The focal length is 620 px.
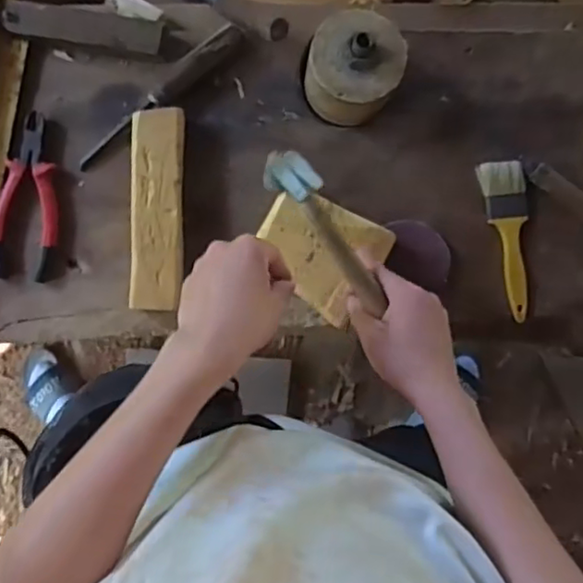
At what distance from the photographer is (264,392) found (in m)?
1.410

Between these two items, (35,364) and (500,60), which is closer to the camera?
(500,60)

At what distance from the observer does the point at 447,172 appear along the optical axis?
0.707m

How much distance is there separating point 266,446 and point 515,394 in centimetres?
110.8

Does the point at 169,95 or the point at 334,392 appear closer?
the point at 169,95

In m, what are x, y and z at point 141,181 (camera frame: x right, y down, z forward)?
(-0.161, -0.118, 0.655)

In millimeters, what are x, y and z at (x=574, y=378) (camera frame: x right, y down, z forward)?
(674, 206, 1518)

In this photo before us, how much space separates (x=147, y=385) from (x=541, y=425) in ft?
4.008

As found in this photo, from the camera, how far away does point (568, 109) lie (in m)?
0.721

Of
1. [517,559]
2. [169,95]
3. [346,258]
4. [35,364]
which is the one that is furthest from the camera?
[35,364]

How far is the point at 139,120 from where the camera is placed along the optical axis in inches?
25.81

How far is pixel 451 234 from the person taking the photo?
0.722 metres

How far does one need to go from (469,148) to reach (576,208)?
132 millimetres

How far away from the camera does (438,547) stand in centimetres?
43.1

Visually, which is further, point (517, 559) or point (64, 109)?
point (64, 109)

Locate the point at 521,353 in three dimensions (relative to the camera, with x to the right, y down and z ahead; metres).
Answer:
(0.517, 0.138, 1.425)

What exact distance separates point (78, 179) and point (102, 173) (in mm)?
27

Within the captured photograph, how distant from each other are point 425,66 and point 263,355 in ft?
2.726

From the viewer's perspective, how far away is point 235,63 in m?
0.707

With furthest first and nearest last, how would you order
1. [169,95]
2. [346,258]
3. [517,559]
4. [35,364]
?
[35,364] → [169,95] → [346,258] → [517,559]

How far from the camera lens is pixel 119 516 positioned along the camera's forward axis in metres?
0.382

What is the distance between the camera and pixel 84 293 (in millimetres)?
691

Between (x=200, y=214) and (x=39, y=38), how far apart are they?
0.275 metres
